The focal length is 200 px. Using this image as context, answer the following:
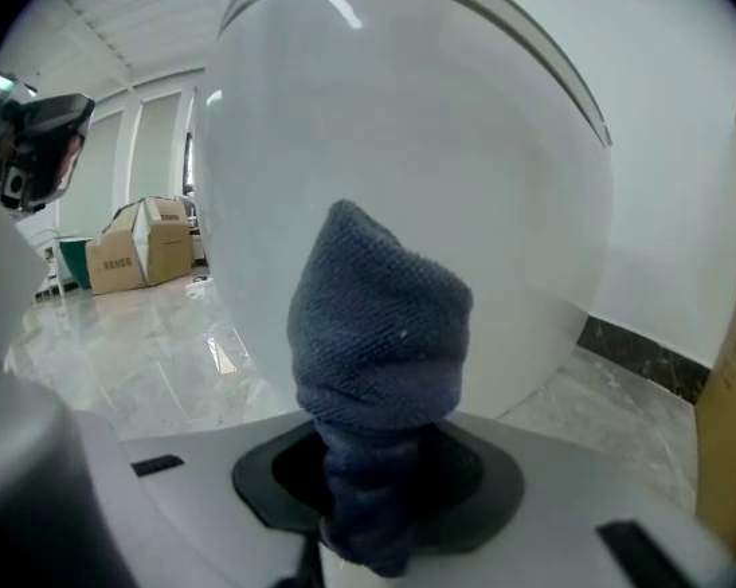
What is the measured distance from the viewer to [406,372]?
6.7 cm

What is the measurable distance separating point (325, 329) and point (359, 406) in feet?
0.097

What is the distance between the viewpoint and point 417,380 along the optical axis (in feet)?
0.223

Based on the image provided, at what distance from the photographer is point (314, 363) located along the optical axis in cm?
7.0

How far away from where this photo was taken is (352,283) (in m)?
0.066

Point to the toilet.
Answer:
[402, 130]

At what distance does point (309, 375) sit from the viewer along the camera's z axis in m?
0.072

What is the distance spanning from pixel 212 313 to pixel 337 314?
85.3 cm

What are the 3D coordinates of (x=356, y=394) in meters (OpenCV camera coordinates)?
(-0.004, 0.035, 0.066)

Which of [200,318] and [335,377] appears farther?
[200,318]

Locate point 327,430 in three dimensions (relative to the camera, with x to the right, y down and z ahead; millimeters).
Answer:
(-17, 53, 70)

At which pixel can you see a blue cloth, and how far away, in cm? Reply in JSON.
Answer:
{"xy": [382, 324], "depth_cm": 6.4}

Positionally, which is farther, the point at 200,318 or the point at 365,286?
the point at 200,318

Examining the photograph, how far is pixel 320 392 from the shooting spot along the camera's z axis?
70mm

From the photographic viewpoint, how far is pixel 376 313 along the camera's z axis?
65mm

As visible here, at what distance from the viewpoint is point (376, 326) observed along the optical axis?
64 millimetres

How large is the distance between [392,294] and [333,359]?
2.9 centimetres
